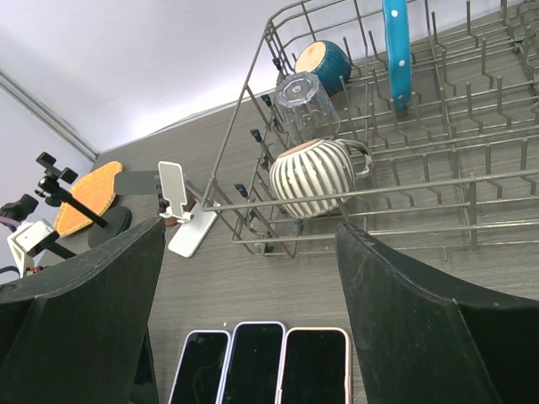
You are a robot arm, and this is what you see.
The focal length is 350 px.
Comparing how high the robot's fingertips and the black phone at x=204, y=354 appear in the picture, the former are higher.
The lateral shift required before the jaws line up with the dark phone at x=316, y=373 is 2.7 in right.
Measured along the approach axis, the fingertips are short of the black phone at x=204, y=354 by 1.7 in.
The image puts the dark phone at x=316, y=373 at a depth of 14.5 in.
